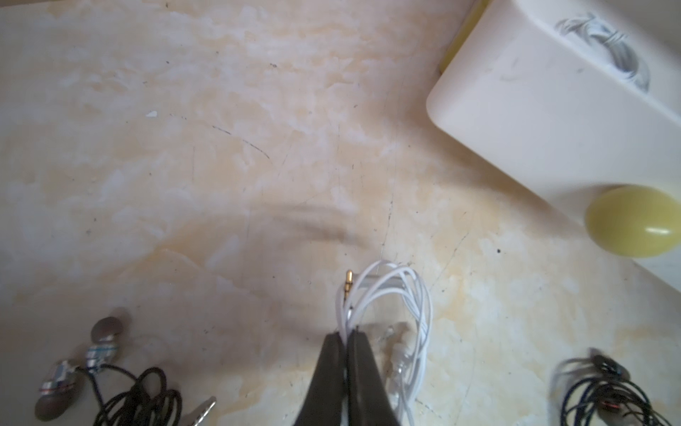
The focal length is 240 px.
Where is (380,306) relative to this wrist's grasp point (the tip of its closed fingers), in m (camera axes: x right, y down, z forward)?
(0.025, 0.012, 0.072)

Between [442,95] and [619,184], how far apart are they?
3.32 inches

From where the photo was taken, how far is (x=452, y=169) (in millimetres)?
215

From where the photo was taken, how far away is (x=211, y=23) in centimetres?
20.4

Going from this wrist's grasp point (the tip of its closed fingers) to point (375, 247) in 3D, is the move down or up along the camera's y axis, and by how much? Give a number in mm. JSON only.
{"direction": "up", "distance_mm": 25}

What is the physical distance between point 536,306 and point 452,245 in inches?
3.24

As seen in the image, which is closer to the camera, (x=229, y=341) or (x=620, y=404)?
(x=229, y=341)

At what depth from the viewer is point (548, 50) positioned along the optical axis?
82mm

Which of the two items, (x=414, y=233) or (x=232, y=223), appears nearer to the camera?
(x=232, y=223)

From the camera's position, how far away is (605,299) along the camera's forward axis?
0.210m

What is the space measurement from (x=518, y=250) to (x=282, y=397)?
20.9 cm

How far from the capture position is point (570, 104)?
0.298ft

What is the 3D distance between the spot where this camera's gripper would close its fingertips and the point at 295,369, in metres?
0.071

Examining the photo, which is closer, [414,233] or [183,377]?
[183,377]

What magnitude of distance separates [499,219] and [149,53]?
0.312m

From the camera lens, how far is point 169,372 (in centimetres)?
13.3

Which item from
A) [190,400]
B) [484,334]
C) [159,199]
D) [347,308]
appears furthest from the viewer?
[484,334]

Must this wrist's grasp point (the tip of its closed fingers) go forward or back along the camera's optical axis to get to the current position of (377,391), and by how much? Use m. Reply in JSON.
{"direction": "back", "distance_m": 0.031}

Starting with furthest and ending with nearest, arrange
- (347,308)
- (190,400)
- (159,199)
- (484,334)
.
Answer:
(484,334)
(159,199)
(190,400)
(347,308)

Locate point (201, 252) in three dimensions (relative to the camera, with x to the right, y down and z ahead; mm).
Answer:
(-92, 25, 153)

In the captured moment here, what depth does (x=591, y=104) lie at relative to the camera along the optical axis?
0.087 meters

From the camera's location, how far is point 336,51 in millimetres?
225

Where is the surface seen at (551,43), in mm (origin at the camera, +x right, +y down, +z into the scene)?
(70, -53, 80)

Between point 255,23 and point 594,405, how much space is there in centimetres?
38.7

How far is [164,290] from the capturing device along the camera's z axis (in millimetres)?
143

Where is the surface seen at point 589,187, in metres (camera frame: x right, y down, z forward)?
(0.115, -0.010, 0.112)

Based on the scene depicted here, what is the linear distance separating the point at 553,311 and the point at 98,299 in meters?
0.318
